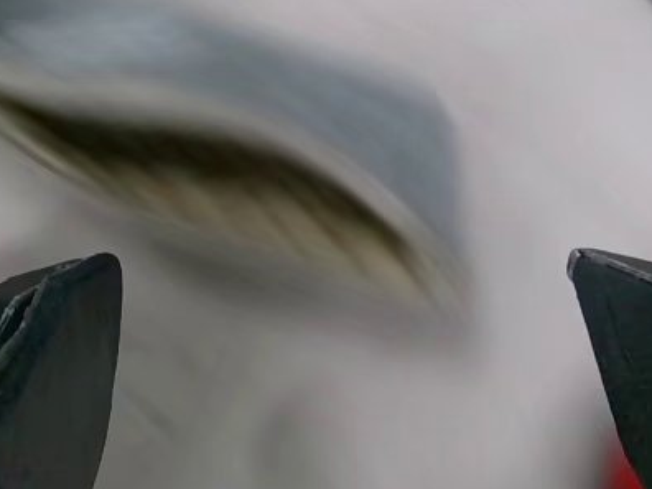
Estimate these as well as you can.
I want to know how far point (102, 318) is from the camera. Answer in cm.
about 9.0 centimetres
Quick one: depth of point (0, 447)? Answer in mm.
about 59 millimetres
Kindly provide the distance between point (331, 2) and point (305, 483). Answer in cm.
about 17.4 centimetres
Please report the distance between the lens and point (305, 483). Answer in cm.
about 16.8 centimetres
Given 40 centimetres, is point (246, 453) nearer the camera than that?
yes
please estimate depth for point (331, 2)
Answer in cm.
about 24.9 centimetres
